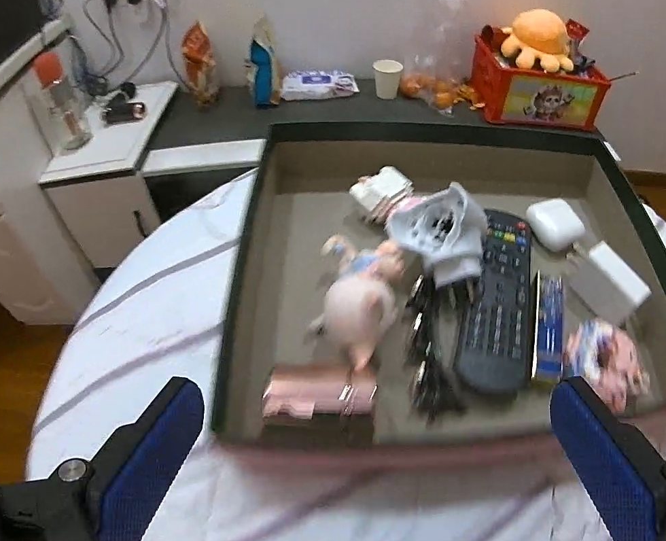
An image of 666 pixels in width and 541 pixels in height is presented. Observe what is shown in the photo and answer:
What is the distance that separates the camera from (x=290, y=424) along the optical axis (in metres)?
0.185

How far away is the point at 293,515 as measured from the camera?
195mm

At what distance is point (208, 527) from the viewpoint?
0.624 feet

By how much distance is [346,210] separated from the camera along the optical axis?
1.060 ft

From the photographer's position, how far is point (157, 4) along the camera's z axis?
858mm

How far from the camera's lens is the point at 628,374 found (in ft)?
0.666

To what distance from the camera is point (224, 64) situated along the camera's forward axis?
1.035 meters

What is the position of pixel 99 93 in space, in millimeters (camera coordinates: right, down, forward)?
(-711, -516, 1032)

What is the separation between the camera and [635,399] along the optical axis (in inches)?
8.31

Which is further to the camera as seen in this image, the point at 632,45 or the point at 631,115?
the point at 631,115

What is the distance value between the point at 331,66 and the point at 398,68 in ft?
0.665

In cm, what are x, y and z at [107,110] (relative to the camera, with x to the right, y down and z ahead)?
(-59.1, -40.3, 91.3)

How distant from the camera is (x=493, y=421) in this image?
8.55 inches

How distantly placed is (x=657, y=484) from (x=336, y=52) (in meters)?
1.155

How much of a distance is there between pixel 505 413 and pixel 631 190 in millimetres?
194

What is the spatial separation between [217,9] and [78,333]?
3.174ft

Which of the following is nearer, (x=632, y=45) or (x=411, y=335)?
(x=411, y=335)

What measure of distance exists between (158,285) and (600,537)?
13.21 inches

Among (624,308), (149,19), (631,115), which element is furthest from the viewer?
(631,115)

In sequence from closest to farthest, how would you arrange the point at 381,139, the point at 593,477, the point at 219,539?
1. the point at 593,477
2. the point at 219,539
3. the point at 381,139

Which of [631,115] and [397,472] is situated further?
[631,115]

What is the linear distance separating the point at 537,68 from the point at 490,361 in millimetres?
897

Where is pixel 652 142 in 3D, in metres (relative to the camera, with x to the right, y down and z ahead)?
(1.218, -0.494, 1.212)
